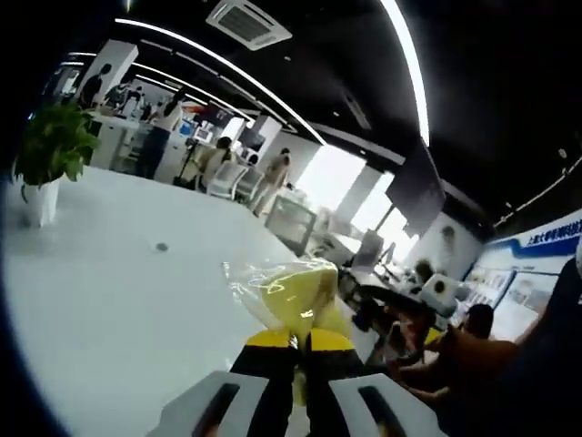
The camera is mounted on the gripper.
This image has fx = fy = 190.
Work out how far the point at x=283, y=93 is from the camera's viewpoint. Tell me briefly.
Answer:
The camera is 3.26 meters from the point at x=283, y=93.
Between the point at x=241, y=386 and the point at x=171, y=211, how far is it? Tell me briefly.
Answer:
The distance is about 0.74 meters.
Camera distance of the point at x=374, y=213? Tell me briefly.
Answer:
Looks like 3.98 meters.
